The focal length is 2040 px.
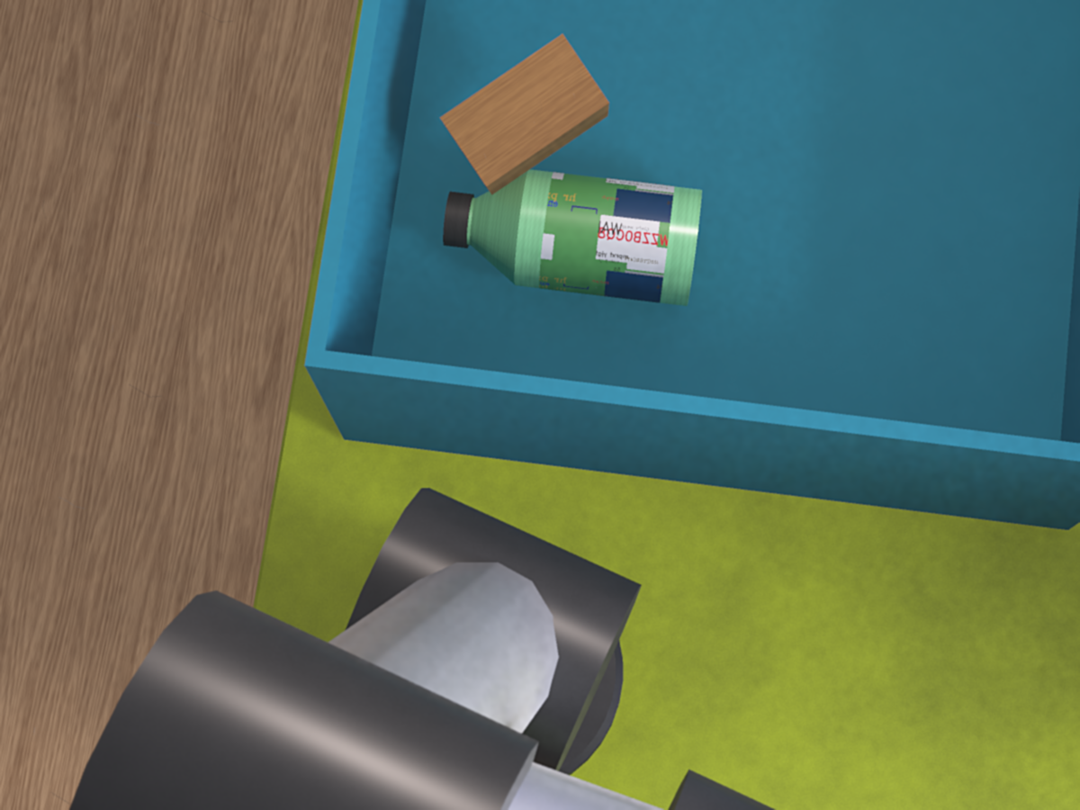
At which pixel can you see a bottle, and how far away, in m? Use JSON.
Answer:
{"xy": [583, 235], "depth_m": 1.086}

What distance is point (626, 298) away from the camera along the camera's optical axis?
3.654 ft

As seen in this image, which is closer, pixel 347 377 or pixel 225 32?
pixel 347 377

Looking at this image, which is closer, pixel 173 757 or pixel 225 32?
pixel 173 757

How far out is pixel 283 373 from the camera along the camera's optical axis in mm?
1817

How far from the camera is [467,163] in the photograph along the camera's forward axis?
3.813ft

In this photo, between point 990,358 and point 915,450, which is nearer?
point 915,450

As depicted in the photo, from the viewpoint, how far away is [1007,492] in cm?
103.8

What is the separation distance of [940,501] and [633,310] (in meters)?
0.20

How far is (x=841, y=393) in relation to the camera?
112.9 cm

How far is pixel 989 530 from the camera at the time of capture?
1113 mm

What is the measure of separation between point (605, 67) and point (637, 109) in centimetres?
3.2

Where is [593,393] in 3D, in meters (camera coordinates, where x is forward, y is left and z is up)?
(0.960, -0.025, 0.005)

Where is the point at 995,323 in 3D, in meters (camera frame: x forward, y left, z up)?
(1.136, -0.254, 0.045)

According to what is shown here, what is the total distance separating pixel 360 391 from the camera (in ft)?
3.29

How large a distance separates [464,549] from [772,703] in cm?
28.5

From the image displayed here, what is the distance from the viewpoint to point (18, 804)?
1737 mm
